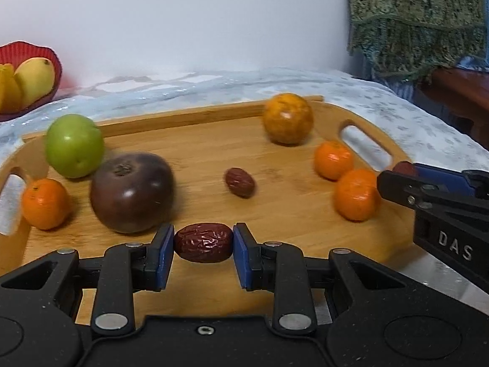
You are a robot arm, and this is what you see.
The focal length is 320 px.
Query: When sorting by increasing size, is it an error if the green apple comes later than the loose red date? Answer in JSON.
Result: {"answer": "no"}
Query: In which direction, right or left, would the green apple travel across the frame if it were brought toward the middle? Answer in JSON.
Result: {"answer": "right"}
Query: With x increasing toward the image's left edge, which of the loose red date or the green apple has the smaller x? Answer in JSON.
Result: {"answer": "the loose red date"}
